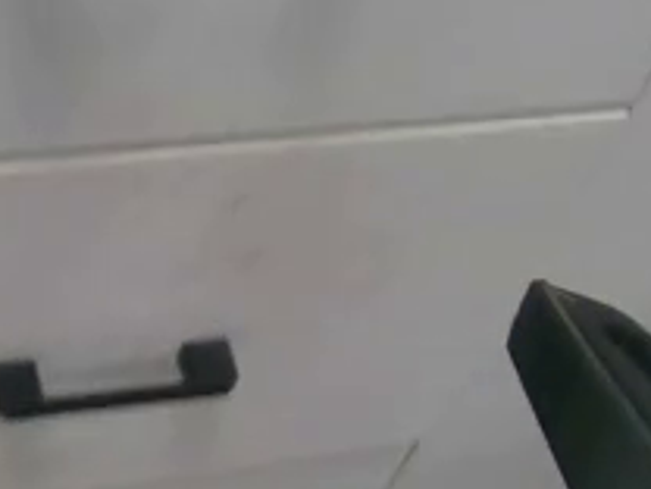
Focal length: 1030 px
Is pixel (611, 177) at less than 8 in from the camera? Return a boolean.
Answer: false
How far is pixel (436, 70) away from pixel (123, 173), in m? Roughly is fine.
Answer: 0.11 m
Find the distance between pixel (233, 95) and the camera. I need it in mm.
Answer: 353 mm
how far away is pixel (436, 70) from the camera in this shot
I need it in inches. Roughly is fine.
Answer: 15 in
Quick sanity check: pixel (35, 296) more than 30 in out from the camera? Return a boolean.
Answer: false
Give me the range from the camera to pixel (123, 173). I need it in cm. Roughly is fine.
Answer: 36 cm
